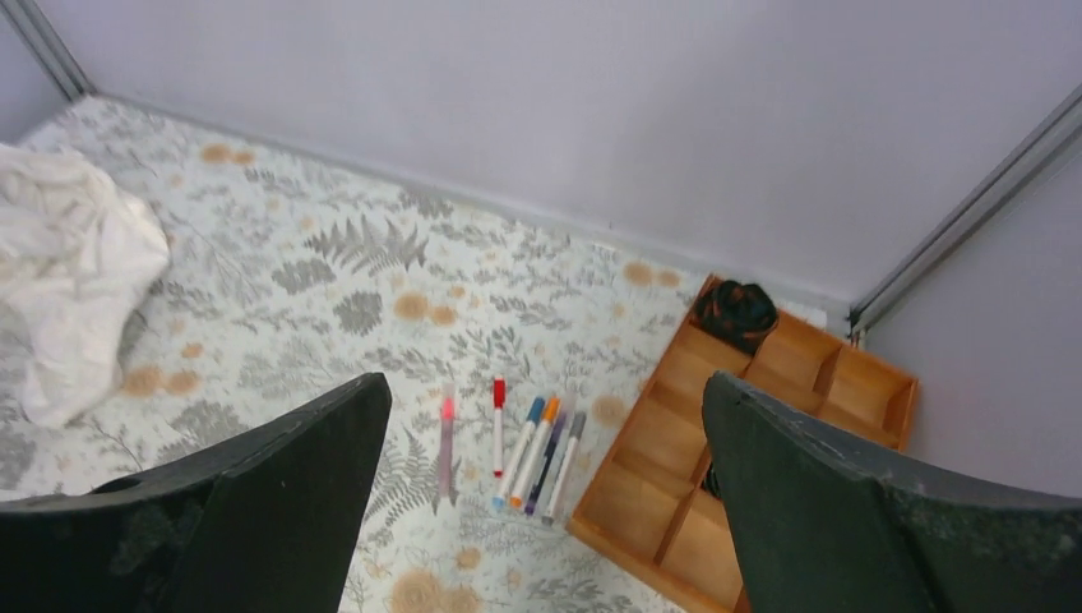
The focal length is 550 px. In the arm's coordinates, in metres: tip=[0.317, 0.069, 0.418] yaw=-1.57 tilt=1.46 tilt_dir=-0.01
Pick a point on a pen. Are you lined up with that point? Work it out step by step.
Pen: at (531, 460)
Spot straight below the gripper: (501, 590)
Gap right in the picture ≈ 0.025 m
Gap up in the picture ≈ 0.119 m
Picture right, in the arm's axes = (cos(yaw), sin(yaw)) = (cos(-1.57), sin(-1.57)) = (0.001, -1.000)
Picture up, in the arm's axes = (-sin(yaw), cos(yaw)) = (1.000, 0.001)
Move = gap right * picture right + gap up * picture up = 0.025 * (0.001, -1.000) + 0.119 * (1.000, 0.001) = (0.119, -0.025) m
Goal = tip + move = (0.317, 0.069) + (0.119, -0.025) = (0.436, 0.044) m
Distance to move = sqrt(0.119^2 + (-0.025)^2) = 0.122 m
Lined up (within 0.02 m)? 0.122 >= 0.02, so no
